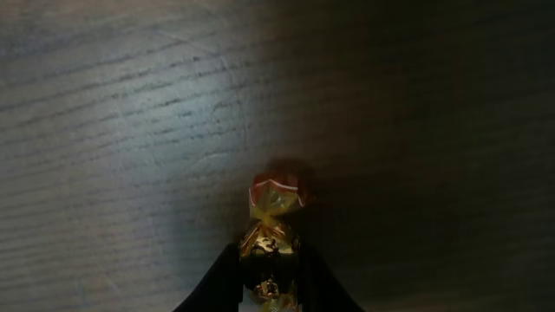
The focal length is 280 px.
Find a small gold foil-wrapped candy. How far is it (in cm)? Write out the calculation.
Position in the image: (270, 243)
Endpoints: (242, 240), (299, 244)
Size in pixels = √((299 − 242)² + (244 − 240)²) = 57 px
True size ≈ 1.7 cm
Depth = focal length × true size / size in pixels = 280 × 1.7 / 57 = 8.4 cm
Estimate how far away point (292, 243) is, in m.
0.09
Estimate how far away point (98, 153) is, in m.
0.09
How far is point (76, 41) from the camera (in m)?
0.08
